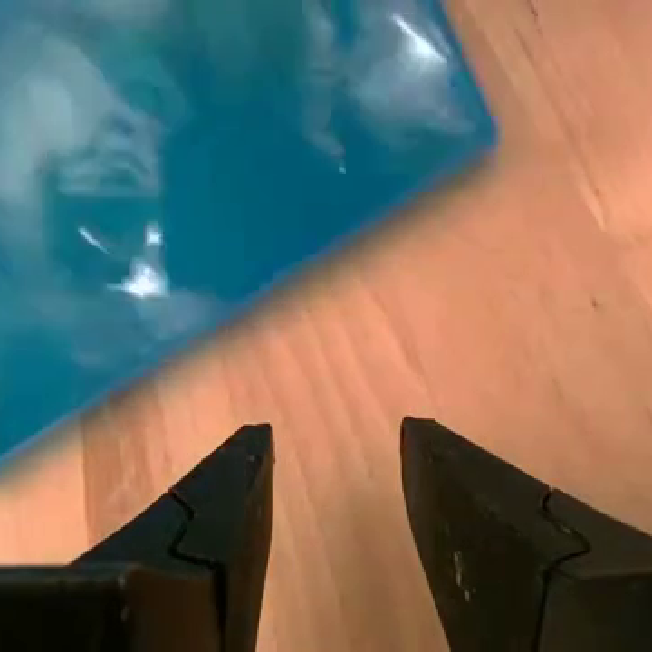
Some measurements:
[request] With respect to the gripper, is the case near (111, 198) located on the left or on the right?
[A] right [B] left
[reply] B
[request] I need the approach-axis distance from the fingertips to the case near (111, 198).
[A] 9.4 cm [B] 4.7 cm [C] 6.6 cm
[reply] B
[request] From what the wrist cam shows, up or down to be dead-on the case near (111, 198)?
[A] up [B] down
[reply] A
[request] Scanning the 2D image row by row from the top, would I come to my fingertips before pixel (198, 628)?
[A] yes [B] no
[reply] A
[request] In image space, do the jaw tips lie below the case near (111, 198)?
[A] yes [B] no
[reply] A
